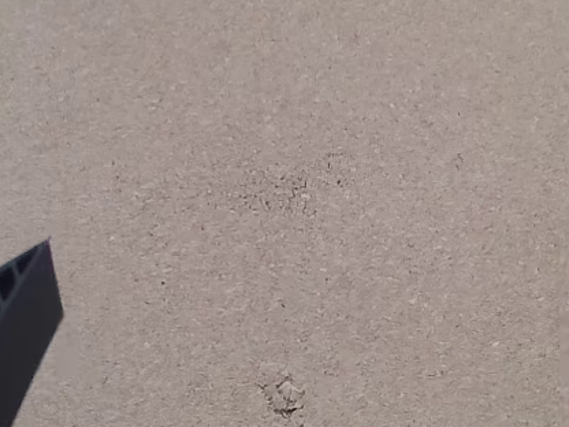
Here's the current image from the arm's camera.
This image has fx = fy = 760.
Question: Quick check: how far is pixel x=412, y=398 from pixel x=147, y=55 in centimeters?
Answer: 15.8

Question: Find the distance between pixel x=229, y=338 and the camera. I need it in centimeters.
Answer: 25.3

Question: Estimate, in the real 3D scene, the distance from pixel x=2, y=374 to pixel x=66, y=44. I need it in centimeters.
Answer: 19.7

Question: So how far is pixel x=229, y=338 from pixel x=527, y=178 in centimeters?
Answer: 12.1

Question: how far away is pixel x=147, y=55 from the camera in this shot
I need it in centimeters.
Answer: 27.6

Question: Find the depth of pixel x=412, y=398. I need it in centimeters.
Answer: 24.9

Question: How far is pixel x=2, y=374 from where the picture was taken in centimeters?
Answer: 10.8

